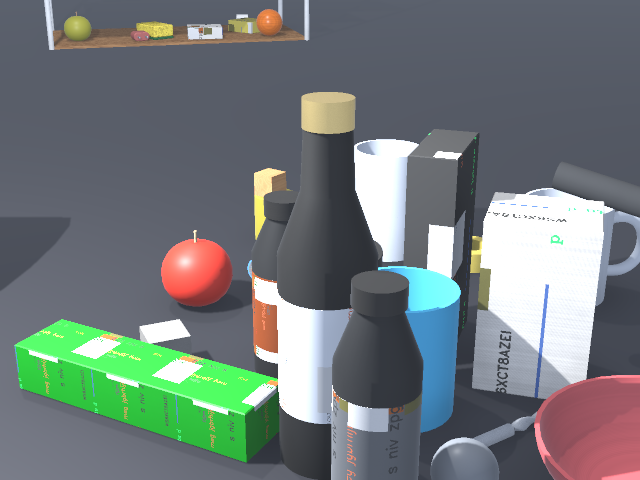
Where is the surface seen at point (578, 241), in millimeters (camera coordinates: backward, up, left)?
(-593, -1, -171)

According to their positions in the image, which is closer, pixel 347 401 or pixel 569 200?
pixel 347 401

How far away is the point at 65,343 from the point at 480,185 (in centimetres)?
62.9

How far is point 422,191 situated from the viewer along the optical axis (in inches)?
25.32

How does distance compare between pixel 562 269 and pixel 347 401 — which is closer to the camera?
pixel 347 401

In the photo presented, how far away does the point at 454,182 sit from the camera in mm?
633

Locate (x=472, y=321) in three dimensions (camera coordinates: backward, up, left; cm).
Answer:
(-75.8, -6.9, -12.9)

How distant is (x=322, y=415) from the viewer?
0.533m

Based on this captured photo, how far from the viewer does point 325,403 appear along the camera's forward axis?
0.530 metres

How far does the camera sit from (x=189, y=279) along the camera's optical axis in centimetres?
75.2

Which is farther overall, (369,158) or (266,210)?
(369,158)

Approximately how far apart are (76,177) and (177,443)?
2.096 ft

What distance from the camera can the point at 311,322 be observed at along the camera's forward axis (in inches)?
20.20

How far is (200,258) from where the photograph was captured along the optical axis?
756mm

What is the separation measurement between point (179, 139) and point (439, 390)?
0.828 metres

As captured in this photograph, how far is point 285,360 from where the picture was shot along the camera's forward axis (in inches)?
21.07

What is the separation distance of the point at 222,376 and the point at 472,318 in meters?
0.257
